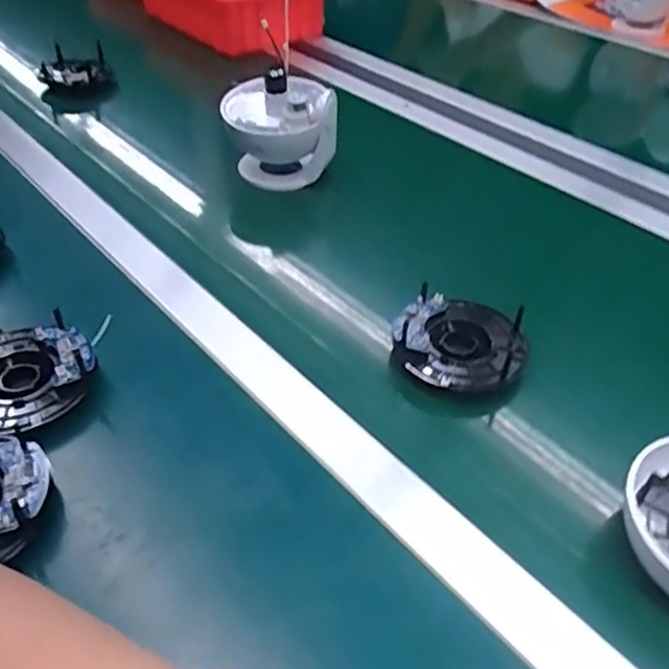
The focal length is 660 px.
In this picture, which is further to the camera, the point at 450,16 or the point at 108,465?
the point at 450,16

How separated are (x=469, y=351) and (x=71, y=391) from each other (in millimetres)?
291

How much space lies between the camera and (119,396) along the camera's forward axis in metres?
0.467

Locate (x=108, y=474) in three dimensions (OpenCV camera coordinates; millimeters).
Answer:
(-145, 89, 421)

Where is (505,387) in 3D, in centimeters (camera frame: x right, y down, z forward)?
(12.5, 3.9, 48.1)

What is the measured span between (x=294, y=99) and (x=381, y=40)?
111.4cm

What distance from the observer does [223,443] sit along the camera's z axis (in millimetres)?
431

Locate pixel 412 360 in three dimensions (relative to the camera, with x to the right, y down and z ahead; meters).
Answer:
(0.058, 0.019, 0.489)

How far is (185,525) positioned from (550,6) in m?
1.166

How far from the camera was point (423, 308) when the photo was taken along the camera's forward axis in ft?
1.698

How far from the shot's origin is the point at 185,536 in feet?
1.303

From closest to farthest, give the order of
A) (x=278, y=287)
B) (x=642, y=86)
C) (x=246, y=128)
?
(x=278, y=287), (x=246, y=128), (x=642, y=86)

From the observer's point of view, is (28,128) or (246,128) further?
(28,128)

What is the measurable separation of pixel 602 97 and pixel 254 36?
0.690 metres

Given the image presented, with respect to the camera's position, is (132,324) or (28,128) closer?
(132,324)

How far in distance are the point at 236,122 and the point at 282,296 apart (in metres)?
0.202

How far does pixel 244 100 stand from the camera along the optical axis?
0.714m

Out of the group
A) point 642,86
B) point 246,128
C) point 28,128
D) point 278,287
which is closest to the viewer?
point 278,287

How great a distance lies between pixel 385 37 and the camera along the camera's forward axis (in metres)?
1.626

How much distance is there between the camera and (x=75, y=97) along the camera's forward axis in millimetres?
888

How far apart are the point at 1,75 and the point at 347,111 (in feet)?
2.325

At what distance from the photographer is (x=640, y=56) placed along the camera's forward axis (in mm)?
1149

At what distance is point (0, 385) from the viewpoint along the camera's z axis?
1.507 feet
